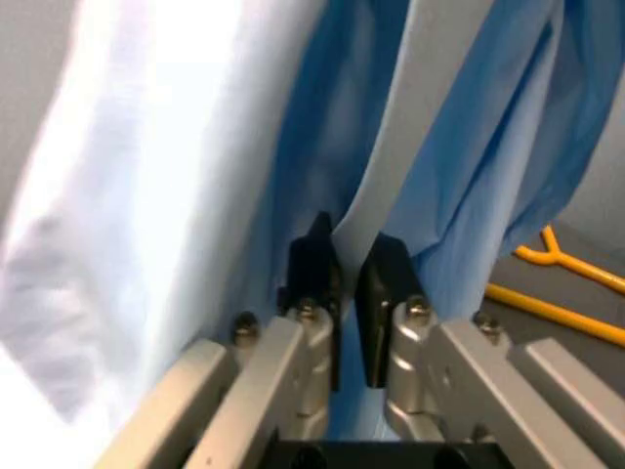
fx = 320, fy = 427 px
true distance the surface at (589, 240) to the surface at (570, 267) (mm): 90
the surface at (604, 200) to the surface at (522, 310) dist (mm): 232
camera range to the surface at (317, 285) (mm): 103
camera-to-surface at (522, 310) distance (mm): 299
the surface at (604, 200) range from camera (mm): 412
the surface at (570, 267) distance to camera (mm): 346
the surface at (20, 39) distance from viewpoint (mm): 380
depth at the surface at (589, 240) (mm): 401
